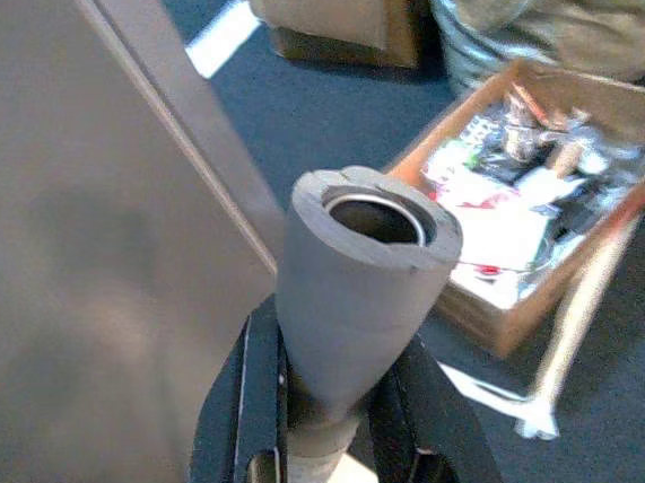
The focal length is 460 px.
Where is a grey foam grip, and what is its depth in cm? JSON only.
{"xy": [355, 295], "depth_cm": 6.1}
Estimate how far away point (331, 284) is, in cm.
6.0
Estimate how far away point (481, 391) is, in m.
0.750
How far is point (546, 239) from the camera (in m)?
0.717
